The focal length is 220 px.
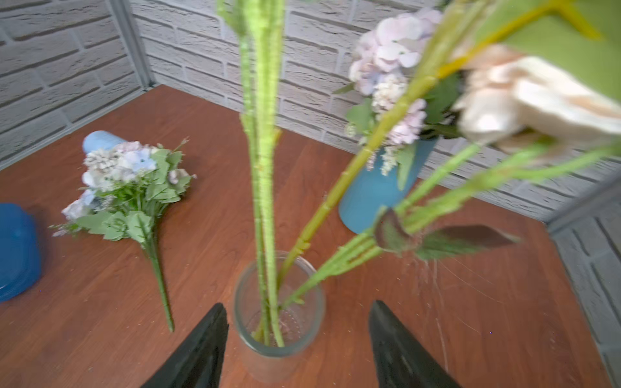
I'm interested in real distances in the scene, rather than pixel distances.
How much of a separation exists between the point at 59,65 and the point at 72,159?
0.241 meters

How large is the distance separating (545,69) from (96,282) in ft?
1.614

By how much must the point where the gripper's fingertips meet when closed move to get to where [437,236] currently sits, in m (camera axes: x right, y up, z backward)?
(0.064, 0.030, -0.004)

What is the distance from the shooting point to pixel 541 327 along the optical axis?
0.362 m

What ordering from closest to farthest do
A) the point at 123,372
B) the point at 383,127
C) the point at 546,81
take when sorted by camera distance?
1. the point at 546,81
2. the point at 383,127
3. the point at 123,372

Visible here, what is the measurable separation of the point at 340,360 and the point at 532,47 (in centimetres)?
35.3

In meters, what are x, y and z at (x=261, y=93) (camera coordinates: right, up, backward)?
(-0.017, 0.041, -0.100)

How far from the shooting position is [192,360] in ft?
0.214

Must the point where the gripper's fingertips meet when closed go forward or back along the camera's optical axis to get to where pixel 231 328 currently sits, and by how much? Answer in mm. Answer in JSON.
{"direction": "forward", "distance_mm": 218}

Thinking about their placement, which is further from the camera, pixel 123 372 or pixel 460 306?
pixel 460 306

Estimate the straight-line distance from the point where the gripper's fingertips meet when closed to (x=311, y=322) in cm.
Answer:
7.5

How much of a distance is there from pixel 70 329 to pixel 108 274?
0.071 m

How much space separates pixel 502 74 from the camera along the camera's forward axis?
0.077 metres

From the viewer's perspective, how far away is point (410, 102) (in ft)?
0.346

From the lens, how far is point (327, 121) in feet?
1.952

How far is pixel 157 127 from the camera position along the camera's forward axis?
22.33 inches

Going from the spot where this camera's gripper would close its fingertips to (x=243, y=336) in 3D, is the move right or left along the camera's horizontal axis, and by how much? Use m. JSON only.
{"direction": "left", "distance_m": 0.035}

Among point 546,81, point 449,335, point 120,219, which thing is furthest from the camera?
point 120,219

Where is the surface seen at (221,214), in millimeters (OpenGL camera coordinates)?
(-148, -46, -426)

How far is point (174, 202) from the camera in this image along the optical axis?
0.430 metres

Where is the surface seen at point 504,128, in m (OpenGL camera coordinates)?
(0.075, 0.021, -0.079)

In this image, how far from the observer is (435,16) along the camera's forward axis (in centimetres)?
19.0

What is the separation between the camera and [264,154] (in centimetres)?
11.4

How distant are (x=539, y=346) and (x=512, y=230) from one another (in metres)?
0.226

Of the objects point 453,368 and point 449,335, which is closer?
point 453,368

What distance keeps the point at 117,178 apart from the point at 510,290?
0.706 metres
